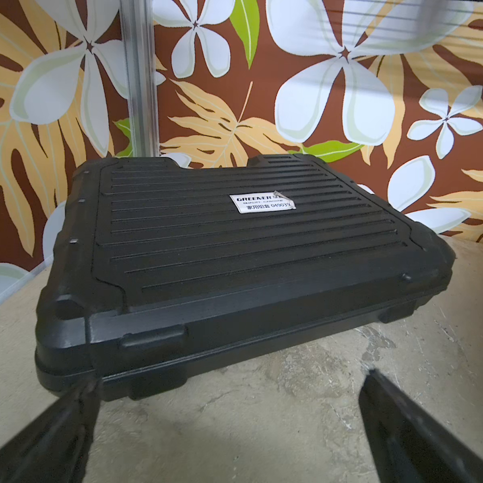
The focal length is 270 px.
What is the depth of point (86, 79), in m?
0.369
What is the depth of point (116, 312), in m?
0.164
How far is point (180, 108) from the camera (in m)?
0.491
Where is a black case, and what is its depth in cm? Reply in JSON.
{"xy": [186, 287], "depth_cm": 18.7}
